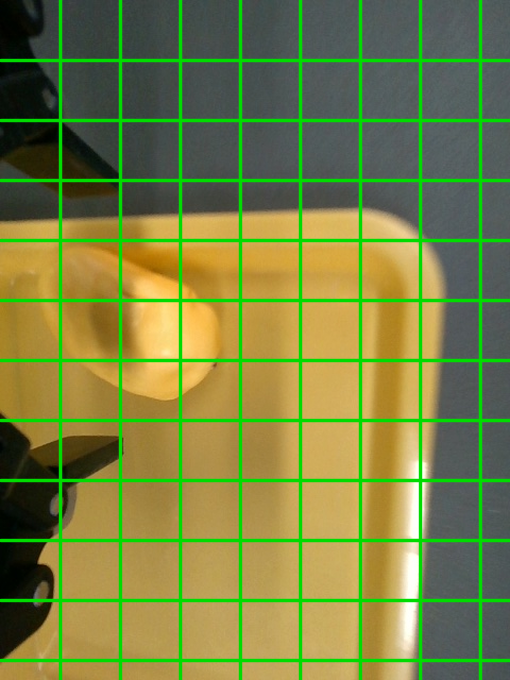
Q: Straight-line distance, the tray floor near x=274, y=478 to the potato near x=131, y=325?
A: 11.1 cm
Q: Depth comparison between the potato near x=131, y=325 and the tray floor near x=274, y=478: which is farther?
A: the tray floor
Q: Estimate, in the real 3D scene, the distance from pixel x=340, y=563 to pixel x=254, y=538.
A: 4.8 cm
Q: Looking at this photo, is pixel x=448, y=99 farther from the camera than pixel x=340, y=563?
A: no
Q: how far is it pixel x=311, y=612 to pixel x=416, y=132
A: 25.2 cm
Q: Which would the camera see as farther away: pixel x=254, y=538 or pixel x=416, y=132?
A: pixel x=254, y=538
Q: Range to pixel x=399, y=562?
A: 19.5 cm
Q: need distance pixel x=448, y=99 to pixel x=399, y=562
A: 21.4 cm
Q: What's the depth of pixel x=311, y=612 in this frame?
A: 22.7 cm
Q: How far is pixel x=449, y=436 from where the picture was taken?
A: 19.9 cm
